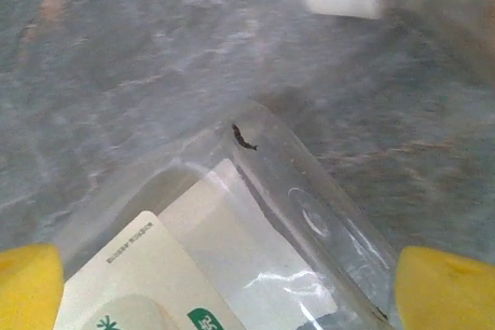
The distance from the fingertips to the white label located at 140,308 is 1.1 inches.
